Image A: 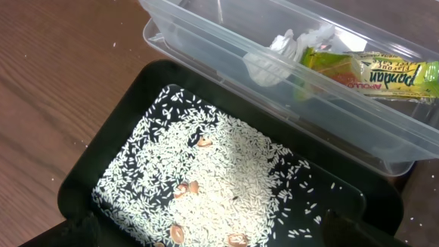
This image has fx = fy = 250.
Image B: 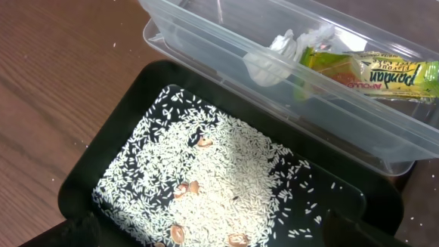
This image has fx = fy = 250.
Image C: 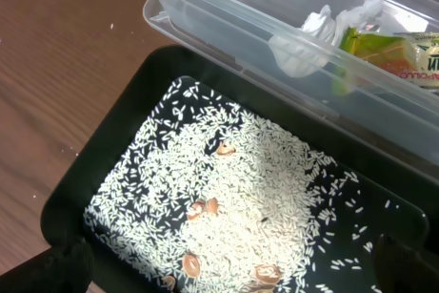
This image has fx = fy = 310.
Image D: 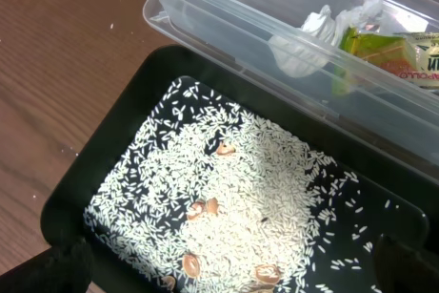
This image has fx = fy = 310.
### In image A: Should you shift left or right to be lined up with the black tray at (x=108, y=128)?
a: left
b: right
a: left

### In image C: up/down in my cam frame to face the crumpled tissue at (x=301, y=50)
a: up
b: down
a: up

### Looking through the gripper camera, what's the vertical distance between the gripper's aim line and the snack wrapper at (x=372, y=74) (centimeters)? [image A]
2.0 cm up.

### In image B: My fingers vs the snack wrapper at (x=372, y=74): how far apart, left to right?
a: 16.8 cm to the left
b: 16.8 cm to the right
b: 16.8 cm to the right

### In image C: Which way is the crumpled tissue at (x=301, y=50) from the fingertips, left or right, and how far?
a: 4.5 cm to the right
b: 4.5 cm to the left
a: 4.5 cm to the right

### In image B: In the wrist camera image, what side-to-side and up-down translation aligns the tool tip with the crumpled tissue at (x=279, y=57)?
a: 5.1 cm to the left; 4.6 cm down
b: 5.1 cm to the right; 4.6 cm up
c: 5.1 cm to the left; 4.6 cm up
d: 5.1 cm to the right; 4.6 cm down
b: 5.1 cm to the right; 4.6 cm up

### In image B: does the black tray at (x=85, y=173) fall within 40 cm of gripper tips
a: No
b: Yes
b: Yes

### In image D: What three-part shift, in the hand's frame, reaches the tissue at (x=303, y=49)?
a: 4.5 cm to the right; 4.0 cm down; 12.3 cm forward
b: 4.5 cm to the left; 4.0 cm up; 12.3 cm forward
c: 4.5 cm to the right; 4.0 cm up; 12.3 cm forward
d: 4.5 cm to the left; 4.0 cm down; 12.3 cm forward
c: 4.5 cm to the right; 4.0 cm up; 12.3 cm forward

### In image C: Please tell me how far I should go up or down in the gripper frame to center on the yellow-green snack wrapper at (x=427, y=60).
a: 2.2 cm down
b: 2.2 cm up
b: 2.2 cm up

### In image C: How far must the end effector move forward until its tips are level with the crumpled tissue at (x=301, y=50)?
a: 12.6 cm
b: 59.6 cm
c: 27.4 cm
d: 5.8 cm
a: 12.6 cm

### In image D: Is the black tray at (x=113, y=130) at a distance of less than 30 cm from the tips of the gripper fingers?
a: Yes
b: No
a: Yes

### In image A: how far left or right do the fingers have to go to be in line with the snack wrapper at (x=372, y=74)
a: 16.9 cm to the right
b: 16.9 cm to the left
a: 16.9 cm to the right

